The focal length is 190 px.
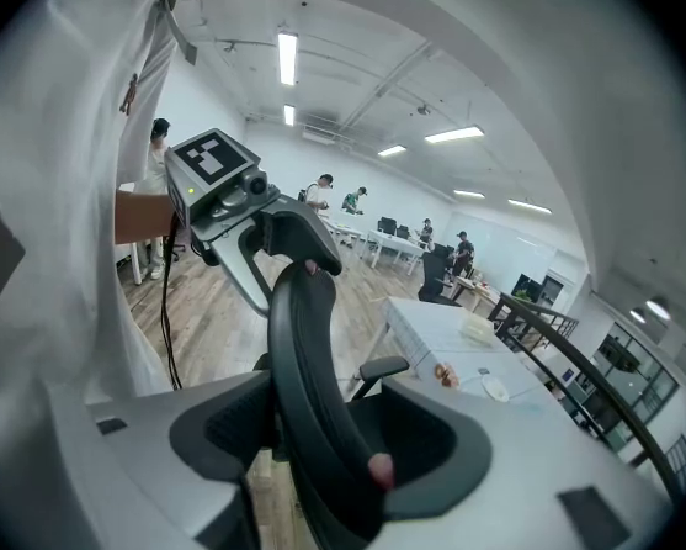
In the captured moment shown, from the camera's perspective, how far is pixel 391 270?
174.45 inches

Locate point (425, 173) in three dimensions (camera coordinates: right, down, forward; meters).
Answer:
(2.718, -3.325, 5.495)

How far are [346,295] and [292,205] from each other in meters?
2.438

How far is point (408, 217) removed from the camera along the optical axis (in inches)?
233.91

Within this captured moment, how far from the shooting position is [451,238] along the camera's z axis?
240.78 inches

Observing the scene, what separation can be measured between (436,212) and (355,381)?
20.942 feet

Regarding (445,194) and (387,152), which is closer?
(387,152)

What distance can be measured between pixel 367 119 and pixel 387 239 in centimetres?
315.1

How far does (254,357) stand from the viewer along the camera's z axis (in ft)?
4.040

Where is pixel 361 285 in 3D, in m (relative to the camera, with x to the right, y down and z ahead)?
(0.310, 0.174, 3.099)

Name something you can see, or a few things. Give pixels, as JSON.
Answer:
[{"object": "backrest", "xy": [309, 391]}]

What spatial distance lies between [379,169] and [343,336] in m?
5.343

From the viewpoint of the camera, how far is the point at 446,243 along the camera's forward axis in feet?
20.535

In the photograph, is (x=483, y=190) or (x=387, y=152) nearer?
(x=387, y=152)

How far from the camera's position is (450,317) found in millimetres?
1133

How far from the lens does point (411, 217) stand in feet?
19.529

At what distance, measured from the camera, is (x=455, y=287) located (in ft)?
7.916

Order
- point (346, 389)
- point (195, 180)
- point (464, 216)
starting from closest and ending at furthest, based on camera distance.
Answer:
point (195, 180) → point (346, 389) → point (464, 216)
